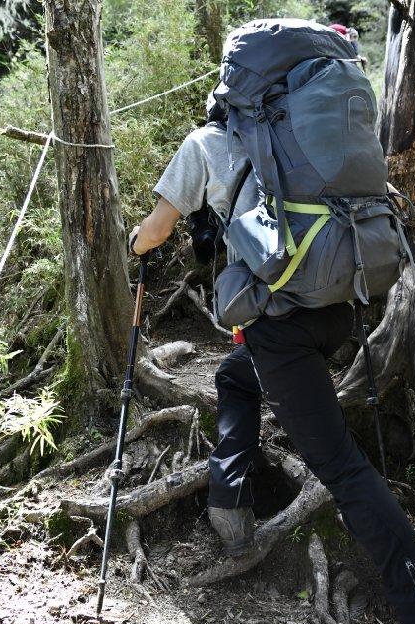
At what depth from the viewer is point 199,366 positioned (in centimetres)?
560

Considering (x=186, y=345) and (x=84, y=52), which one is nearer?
(x=84, y=52)

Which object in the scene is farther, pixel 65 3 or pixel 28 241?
pixel 28 241

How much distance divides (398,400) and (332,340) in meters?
1.52

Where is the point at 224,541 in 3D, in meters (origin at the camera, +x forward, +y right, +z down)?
(3.87, 0.10, 1.28)

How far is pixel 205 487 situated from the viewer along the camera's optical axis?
173 inches

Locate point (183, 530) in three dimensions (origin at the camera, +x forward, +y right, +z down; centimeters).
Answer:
(433, -15, 136)

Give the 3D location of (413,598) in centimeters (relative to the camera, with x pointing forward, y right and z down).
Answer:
(297, 89, 124)

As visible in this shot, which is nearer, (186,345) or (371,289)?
(371,289)

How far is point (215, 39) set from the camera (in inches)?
355

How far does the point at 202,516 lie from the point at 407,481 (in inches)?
53.2

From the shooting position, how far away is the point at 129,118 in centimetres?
738

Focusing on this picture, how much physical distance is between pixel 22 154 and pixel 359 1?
38.8 feet

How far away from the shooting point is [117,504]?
416 centimetres

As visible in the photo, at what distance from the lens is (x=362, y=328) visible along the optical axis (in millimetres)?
3529

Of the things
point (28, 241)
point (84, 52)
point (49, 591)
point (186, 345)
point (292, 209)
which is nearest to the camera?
point (292, 209)

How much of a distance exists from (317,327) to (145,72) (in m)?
5.54

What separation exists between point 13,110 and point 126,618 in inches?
242

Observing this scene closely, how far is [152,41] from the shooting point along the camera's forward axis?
8.02 m

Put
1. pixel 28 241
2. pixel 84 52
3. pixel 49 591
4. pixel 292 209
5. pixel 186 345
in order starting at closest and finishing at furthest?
pixel 292 209
pixel 49 591
pixel 84 52
pixel 186 345
pixel 28 241

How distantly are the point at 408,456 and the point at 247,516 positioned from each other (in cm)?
138

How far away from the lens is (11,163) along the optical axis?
7.45m

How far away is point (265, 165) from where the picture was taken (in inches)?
113
